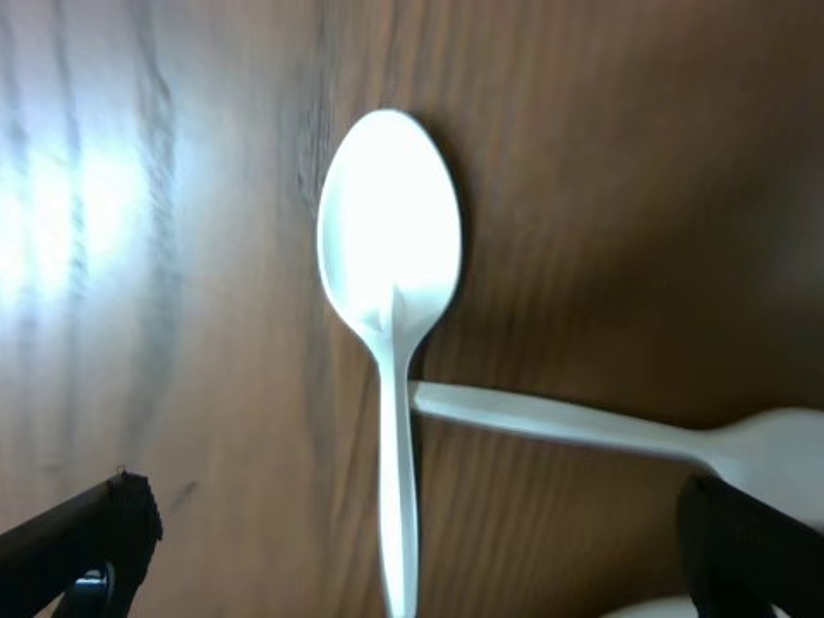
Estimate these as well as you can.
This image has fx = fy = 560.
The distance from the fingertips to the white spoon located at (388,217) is 7.8 cm.
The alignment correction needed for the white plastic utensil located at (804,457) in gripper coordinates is 12.5 cm right and 4.6 cm down.
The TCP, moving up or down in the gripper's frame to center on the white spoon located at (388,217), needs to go 2.9 cm up.
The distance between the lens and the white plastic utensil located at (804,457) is 17.4 cm.
